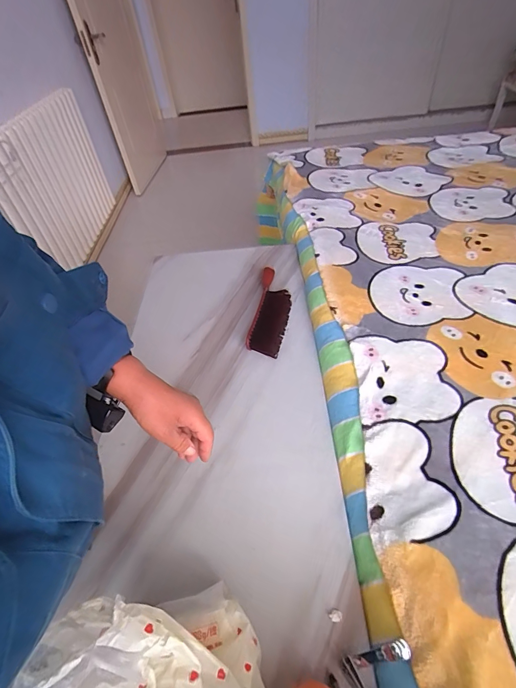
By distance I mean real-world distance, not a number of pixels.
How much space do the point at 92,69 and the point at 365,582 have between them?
2912 millimetres

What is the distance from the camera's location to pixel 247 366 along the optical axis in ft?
2.308

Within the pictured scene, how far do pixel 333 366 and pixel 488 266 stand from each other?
0.462m

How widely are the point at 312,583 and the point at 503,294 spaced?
2.164ft

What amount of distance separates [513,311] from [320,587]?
24.52 inches

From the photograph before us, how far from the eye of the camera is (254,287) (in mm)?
858

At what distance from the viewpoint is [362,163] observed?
1.239 metres

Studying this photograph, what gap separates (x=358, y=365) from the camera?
0.622m

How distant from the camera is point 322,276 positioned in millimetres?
792

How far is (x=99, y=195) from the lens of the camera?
88.12 inches

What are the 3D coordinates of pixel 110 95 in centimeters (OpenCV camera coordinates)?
(-95.9, -161.4, 232.6)

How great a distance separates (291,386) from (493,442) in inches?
12.51

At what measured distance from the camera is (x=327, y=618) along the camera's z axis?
1.392 feet

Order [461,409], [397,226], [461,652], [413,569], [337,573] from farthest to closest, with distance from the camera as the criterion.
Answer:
1. [397,226]
2. [461,409]
3. [337,573]
4. [413,569]
5. [461,652]

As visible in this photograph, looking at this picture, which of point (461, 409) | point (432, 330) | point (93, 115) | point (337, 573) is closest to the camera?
point (337, 573)

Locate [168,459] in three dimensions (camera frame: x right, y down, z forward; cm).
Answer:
(-14.2, 18.4, 56.8)

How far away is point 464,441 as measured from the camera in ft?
1.696

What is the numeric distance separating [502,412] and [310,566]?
0.368m

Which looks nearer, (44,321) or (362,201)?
(44,321)

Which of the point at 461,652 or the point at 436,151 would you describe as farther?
the point at 436,151

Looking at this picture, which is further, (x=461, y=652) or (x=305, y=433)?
(x=305, y=433)

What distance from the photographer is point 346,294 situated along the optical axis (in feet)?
2.460

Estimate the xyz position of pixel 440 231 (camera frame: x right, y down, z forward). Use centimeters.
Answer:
(46.6, -28.8, 91.5)
